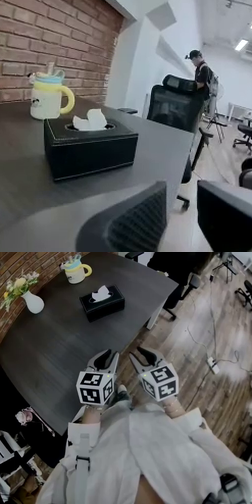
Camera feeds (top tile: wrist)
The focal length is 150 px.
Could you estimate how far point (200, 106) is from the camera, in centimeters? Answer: 130.3 cm
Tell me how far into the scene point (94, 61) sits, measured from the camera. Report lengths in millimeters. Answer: 1117 mm
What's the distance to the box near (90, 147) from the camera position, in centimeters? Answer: 34.9 cm
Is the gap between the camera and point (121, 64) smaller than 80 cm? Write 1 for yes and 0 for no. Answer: 0
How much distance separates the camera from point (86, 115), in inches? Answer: 30.4 in
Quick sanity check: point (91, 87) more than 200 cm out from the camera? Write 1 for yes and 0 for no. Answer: 0
